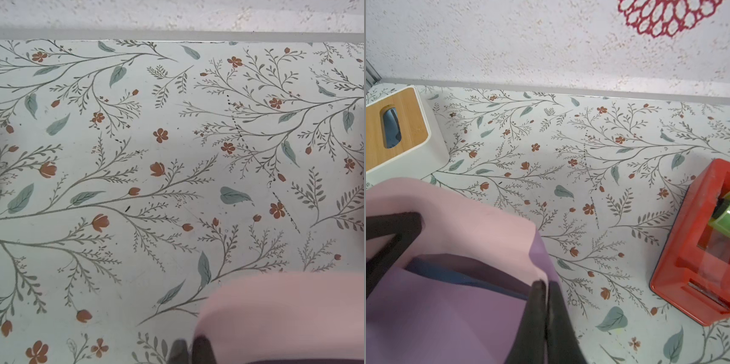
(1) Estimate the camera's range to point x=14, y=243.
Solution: 25 cm
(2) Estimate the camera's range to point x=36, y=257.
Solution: 24 cm
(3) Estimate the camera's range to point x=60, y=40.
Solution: 36 cm
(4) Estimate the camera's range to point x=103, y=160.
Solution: 29 cm
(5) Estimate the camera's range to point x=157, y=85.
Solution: 33 cm
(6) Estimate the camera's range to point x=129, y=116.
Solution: 31 cm
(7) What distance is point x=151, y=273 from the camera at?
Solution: 24 cm
